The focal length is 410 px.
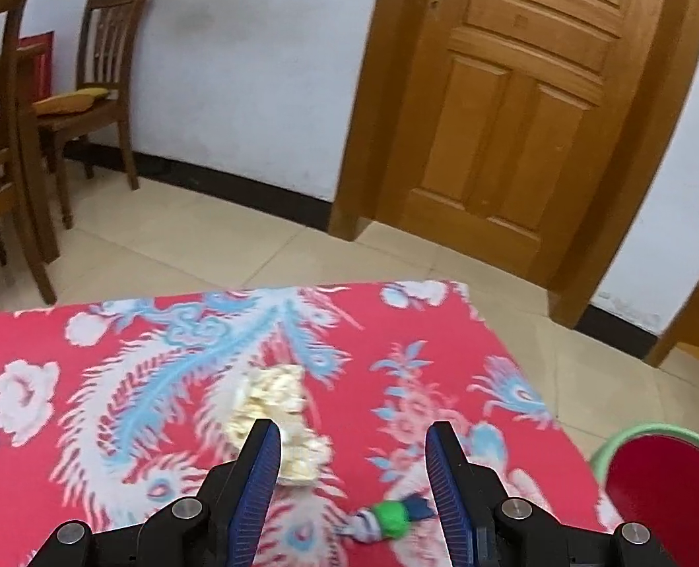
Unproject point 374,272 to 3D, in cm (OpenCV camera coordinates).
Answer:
(8.5, -3.7, 138.5)

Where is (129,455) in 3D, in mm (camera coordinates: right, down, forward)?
(-129, 97, 197)

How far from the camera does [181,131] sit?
151.7 centimetres

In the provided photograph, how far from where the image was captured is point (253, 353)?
0.283 meters

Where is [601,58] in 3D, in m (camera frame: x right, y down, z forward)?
(0.832, -0.787, 1.026)

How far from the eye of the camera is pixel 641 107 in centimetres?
99.3

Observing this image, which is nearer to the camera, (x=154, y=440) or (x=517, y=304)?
(x=154, y=440)

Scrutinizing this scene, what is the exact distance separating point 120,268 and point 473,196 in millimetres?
1276

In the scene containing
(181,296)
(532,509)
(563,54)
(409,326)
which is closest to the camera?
(532,509)

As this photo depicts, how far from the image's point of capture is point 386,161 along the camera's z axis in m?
1.510

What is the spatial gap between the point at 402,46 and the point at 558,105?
0.563 metres

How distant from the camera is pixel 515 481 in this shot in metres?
0.230

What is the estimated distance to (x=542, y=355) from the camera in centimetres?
119.8

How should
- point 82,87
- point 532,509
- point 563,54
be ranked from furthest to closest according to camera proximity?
point 82,87, point 563,54, point 532,509

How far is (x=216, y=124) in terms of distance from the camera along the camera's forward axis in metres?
1.454

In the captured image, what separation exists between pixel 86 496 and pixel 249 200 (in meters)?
1.501

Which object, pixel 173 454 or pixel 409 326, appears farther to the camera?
pixel 409 326

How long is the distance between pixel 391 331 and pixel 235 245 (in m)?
1.149

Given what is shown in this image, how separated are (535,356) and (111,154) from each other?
1.995 metres

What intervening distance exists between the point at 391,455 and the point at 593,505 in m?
0.155

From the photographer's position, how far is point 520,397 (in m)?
0.294

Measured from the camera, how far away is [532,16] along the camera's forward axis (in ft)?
3.450
